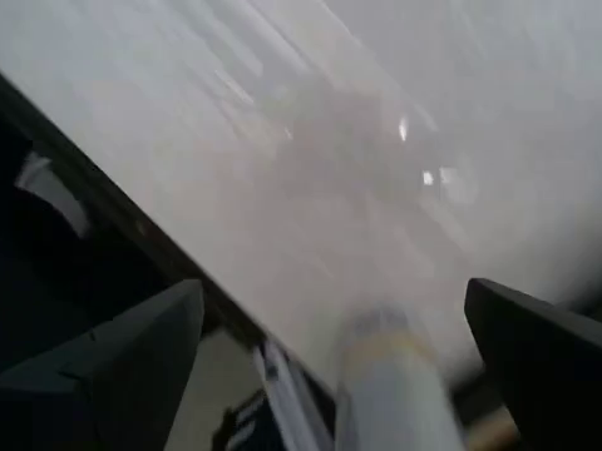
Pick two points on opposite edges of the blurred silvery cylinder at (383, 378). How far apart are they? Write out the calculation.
Real span: about 5.6 cm
Edges: (337, 378), (442, 378)
Apparent span = 442 - 337 = 105 px
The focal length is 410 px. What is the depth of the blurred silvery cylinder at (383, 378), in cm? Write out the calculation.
Distance = focal length * real span / apparent span = 410 * 5.6 / 105 = 21.9 cm
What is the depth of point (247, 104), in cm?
23.7
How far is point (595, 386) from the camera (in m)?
0.07
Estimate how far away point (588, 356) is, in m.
0.07
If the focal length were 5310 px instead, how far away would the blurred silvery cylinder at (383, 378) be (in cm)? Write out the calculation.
Distance = focal length * real span / apparent span = 5310 * 5.6 / 105 = 283.2 cm
